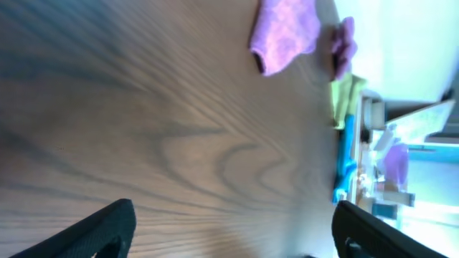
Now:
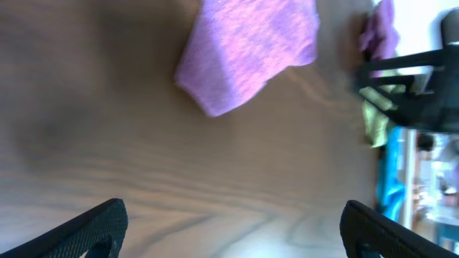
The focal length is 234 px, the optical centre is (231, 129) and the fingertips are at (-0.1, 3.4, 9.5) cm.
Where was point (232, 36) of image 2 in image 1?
[280, 24]
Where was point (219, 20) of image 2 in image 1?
[275, 12]
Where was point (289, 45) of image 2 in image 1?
[307, 35]
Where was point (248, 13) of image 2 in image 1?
[288, 11]
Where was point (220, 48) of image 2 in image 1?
[275, 30]
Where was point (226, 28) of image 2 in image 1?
[278, 18]
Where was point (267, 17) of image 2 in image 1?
[297, 15]
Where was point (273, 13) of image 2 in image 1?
[300, 13]
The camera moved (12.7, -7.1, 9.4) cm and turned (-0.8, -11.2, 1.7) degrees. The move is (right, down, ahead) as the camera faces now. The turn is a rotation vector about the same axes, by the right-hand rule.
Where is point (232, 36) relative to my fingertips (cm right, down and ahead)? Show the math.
Same point in image 1: (280, 24)
Lens distortion: small
Without the rotation = (280, 24) rotated by (0.8, 11.2, -1.7) degrees = (327, 11)
Disparity in x = 327 - 232 = 95 px
Pixels from centre = 327 - 231 = 96 px
Depth = (focal length · move right - pixels from centre · move ahead) / disparity = (234 · 12.7 - 96 · 9.4) / 95 = (2971.8 - 902.4) / 95 = 2069.4 / 95 = 21.8 cm
Right of the camera = (x - centre x) · depth / focal length = (232 - 231) · 21.8 / 234 = 0.1 cm
Down from the camera = (y - centre y) · depth / focal length = (36 - 129) · 21.8 / 234 = -8.7 cm
Offset = (right, down, depth) - fingertips = (0.1, -8.7, 21.8) - (-0.1, 3.4, 9.5) = (0.2, -12.1, 12.3) cm
Between the fingers? no
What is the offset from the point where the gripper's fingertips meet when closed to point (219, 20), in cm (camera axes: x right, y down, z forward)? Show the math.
Same point in image 1: (275, 12)
Lens distortion: small
Without the rotation = (275, 12) rotated by (0.8, 11.2, -1.7) degrees = (321, -1)
Disparity in x = 321 - 219 = 102 px
Pixels from centre = 321 - 231 = 90 px
Depth = (focal length · move right - pixels from centre · move ahead) / disparity = (234 · 12.7 - 90 · 9.4) / 102 = (2971.8 - 846) / 102 = 2125.8 / 102 = 20.8 cm
Right of the camera = (x - centre x) · depth / focal length = (219 - 231) · 20.8 / 234 = -1.1 cm
Down from the camera = (y - centre y) · depth / focal length = (20 - 129) · 20.8 / 234 = -9.7 cm
Offset = (right, down, depth) - fingertips = (-1.1, -9.7, 20.8) - (-0.1, 3.4, 9.5) = (-1.0, -13.1, 11.3) cm
Between the fingers? no
